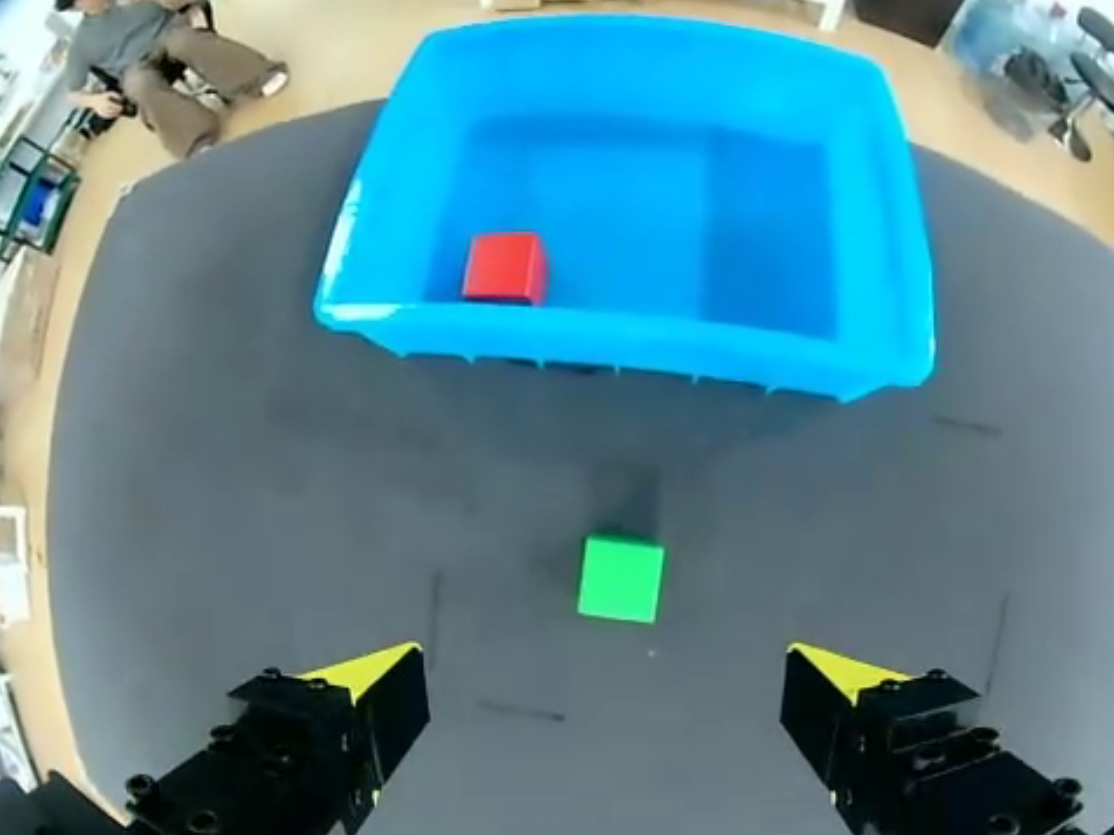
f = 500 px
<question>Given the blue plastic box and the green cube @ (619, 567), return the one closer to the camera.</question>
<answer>Going with the green cube.</answer>
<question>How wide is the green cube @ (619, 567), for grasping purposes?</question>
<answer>Looks like 3.1 centimetres.</answer>
